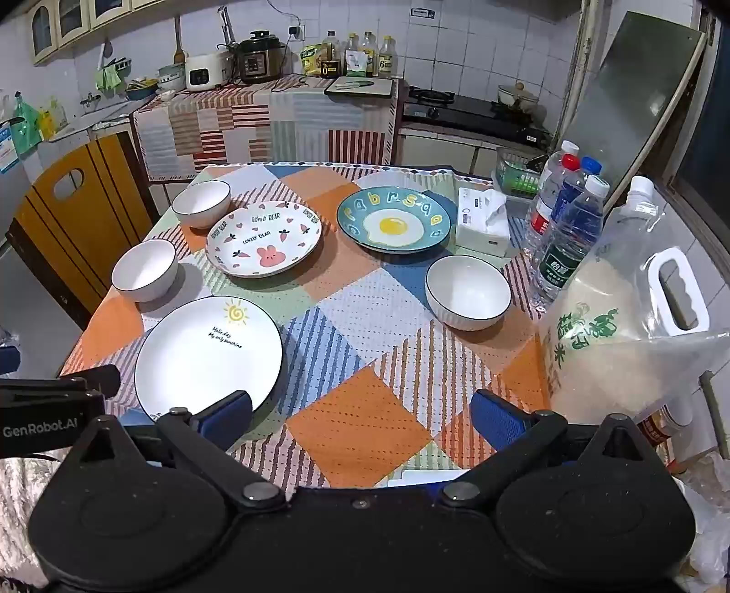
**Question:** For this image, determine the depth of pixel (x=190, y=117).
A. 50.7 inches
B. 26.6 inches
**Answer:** A

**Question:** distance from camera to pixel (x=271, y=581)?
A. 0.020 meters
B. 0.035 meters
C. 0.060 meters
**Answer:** B

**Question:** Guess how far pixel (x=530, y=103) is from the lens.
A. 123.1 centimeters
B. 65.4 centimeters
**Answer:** A

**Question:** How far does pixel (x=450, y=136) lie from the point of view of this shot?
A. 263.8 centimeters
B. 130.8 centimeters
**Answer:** B

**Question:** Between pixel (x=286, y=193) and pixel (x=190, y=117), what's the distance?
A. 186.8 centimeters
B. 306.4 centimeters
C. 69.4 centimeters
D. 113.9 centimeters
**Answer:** D

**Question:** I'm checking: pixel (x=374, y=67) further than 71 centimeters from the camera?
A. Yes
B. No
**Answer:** A

